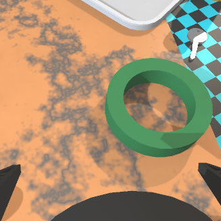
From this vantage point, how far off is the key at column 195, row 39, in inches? 14.0 in
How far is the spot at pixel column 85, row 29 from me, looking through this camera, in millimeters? 350 mm
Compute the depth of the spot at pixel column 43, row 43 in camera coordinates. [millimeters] 331 mm
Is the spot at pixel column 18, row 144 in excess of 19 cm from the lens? Yes
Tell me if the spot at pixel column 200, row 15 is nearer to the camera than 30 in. Yes
